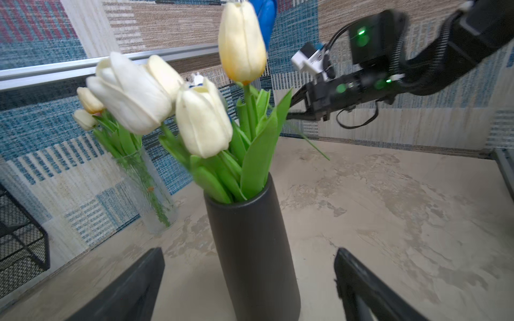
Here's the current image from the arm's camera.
If a loop walks image rows from top to bottom, which of the white tulip at (202,118) or the black vase does it hit last?
a. the black vase
b. the white tulip
Answer: a.
Reading the photo as a north-up map, which of the black vase or the white tulip at (202,118) would you reach first when walking in from its southern edge?
a. the black vase
b. the white tulip
Answer: a.
